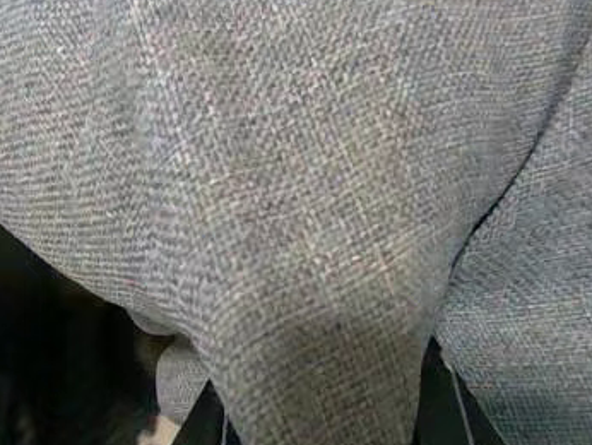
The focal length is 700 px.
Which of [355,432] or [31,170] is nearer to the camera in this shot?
[355,432]

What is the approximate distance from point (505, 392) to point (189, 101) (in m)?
0.062

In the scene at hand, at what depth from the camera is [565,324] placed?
104 millimetres

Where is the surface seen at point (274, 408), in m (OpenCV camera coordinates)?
(-0.002, 0.018, 0.067)

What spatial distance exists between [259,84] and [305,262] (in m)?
0.023

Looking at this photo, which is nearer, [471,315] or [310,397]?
[310,397]

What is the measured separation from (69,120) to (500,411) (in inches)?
2.87

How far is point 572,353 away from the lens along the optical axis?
102 mm

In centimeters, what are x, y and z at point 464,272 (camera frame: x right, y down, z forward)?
(2.6, 0.8, 10.7)

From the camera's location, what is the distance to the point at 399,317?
7.2 cm

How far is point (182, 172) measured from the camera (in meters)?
0.076

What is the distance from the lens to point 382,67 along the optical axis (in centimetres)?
8.3

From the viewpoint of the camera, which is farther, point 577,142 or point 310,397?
point 577,142

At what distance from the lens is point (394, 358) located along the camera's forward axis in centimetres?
7.1

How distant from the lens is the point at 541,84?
10.1cm

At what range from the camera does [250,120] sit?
78 mm

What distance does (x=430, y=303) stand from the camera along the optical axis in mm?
77

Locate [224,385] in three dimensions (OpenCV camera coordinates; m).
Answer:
(-0.007, 0.016, 0.068)

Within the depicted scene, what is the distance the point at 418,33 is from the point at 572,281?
4.6cm

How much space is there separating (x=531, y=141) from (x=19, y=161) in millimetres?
73
